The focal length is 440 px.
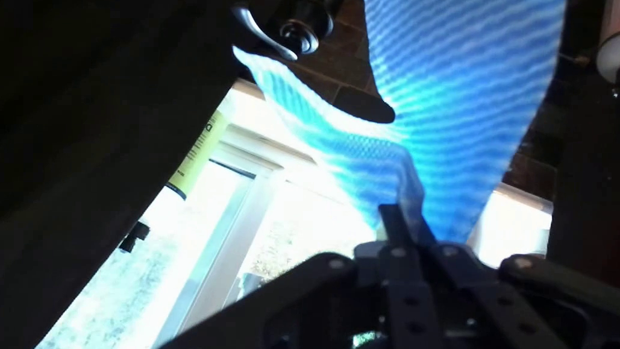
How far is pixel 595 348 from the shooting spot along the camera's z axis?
0.333 ft

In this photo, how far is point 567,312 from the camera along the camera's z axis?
10.6 centimetres

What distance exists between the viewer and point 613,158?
19.48 inches

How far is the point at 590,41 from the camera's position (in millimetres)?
600

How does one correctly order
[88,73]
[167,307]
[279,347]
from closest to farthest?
[279,347] < [88,73] < [167,307]

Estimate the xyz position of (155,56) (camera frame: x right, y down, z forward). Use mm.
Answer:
(-181, -138, 526)

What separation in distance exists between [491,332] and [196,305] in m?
0.483

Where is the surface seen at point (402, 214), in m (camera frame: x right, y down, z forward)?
(0.033, 0.014, 0.156)

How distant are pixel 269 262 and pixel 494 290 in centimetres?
52.3

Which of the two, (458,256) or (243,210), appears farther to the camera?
(243,210)

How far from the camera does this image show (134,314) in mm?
566

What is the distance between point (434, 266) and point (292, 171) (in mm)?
506

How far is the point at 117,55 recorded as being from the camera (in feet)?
1.713

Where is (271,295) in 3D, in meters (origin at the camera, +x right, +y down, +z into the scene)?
(-0.009, 0.029, 0.106)

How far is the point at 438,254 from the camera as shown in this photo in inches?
4.98

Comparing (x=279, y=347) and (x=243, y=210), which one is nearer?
(x=279, y=347)

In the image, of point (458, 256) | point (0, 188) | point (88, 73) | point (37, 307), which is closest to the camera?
point (458, 256)

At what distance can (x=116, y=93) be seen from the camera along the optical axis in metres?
0.506

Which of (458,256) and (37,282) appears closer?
(458,256)

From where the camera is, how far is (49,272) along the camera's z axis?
0.432m

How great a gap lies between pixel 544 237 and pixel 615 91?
0.180m

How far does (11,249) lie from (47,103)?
166 millimetres

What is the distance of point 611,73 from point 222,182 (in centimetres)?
51.1
